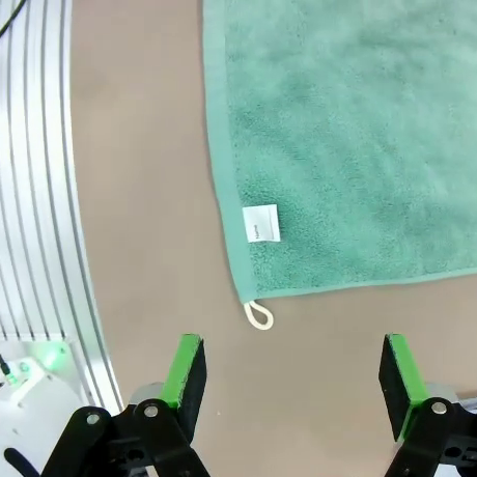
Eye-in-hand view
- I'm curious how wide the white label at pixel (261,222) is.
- approximately 0.027 m
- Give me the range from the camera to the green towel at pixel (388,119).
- approximately 0.304 m
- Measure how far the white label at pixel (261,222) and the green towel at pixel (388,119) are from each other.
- approximately 0.143 m
